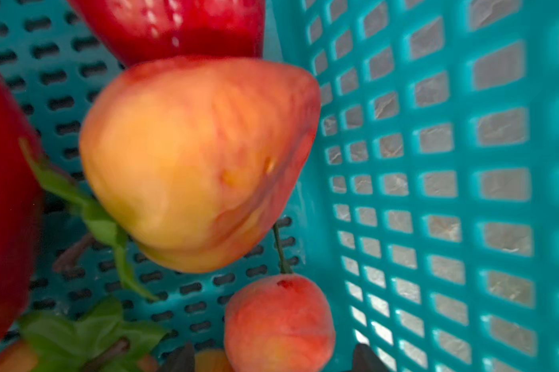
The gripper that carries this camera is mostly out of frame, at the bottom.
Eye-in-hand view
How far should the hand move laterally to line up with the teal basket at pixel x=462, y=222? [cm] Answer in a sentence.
The arm's lateral step to align the jaws with the teal basket is 4.7 cm right.
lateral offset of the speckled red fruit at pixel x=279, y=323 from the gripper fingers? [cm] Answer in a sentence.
Centering the tool tip on the speckled red fruit at pixel x=279, y=323 calls for a sideways translation of 0.5 cm right.
